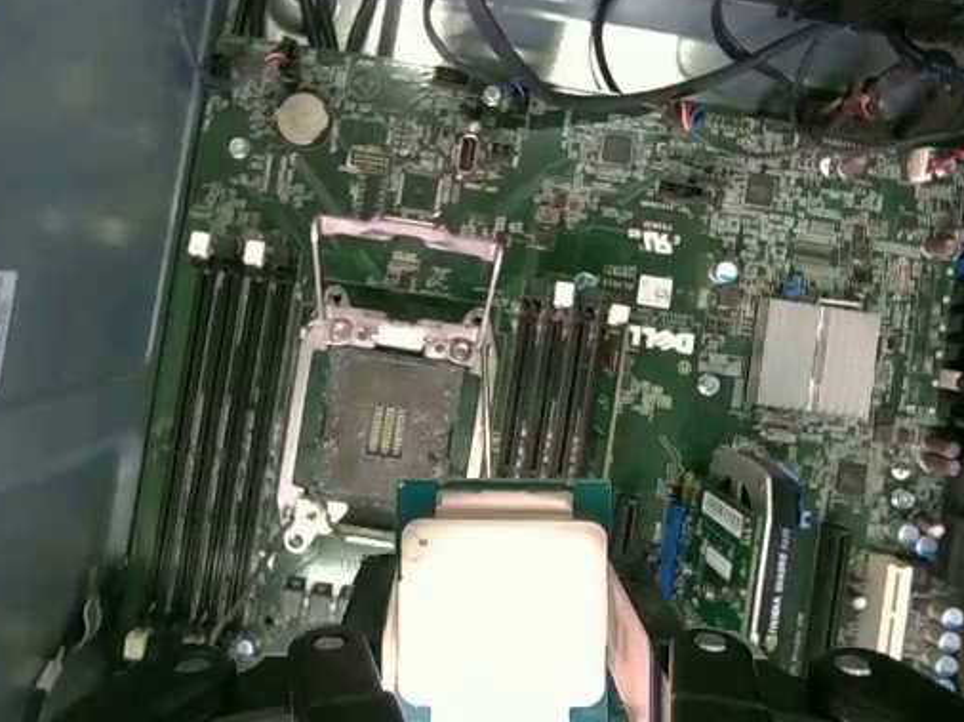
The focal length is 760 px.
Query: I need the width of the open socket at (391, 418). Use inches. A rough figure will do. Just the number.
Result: 3
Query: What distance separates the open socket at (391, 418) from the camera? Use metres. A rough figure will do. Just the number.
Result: 0.29
